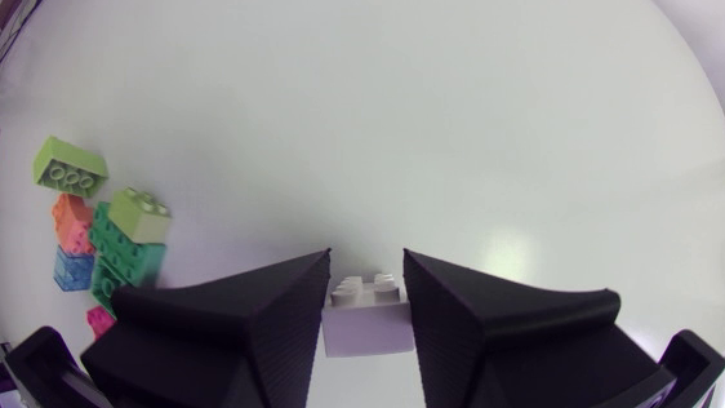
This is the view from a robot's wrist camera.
<question>Is point (283,279) out past 3 cm from the camera? Return a boolean.</question>
<answer>true</answer>
<question>Point (448,230) vs the white brick at (361,315): is the first one farther from the camera? Return a boolean.</question>
<answer>true</answer>
<question>For the log: distance between point (378,216) and the white brick at (361,315) in centimetres?</question>
<answer>7.4</answer>
<question>What's the distance between point (252,87) and point (283,279) in centimetres?</question>
<answer>15.0</answer>
<question>For the log: distance between point (195,180) and point (195,218) in centimetres?</question>
<answer>2.4</answer>
<question>I'd like the distance from the camera to point (252,87). Measure in centimetres.</question>
<answer>17.0</answer>
